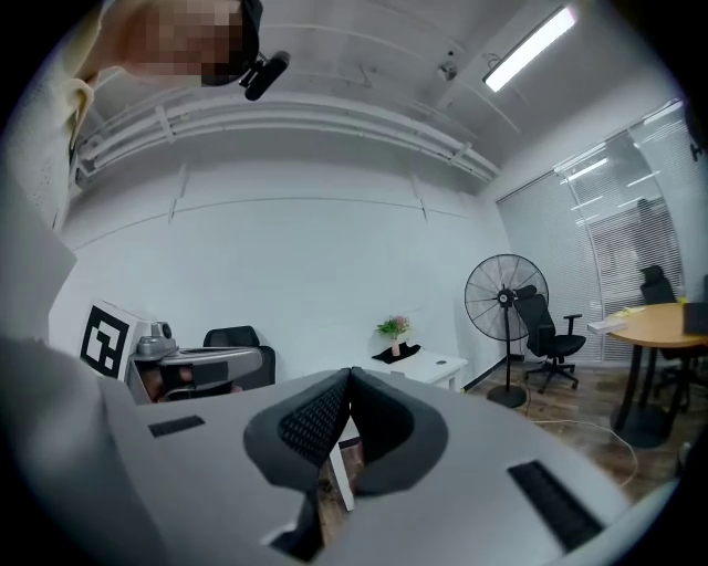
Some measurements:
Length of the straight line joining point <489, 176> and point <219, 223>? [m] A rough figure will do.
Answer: About 3.35 m.
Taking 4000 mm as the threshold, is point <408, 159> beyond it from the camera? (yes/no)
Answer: No.
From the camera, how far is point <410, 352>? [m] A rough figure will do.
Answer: About 1.17 m.
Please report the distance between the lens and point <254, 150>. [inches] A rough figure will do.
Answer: About 48 in.
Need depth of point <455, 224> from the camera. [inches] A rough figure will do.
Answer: About 73 in.
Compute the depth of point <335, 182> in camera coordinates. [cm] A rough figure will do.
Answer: About 141 cm.
